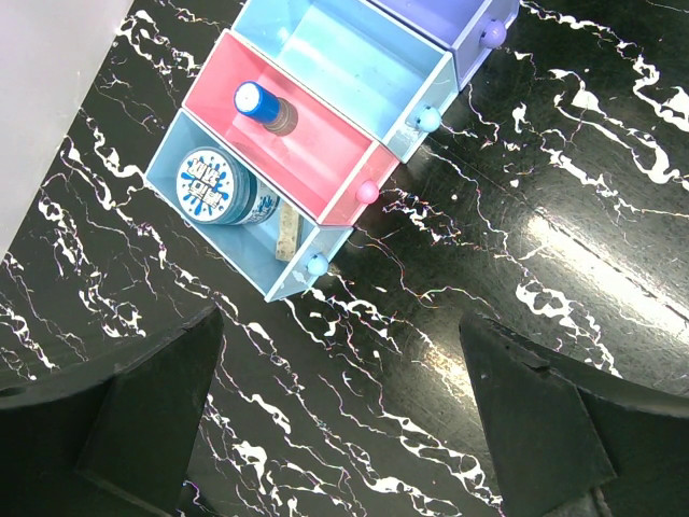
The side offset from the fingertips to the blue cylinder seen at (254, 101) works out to 73 mm left.
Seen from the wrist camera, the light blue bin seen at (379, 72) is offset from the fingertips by 29 mm right.
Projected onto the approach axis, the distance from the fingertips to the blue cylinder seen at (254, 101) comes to 234 mm.
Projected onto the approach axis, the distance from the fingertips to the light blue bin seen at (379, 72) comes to 284 mm.
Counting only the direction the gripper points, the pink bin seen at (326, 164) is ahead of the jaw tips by 238 mm.
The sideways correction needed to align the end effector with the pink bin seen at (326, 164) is 18 mm left.
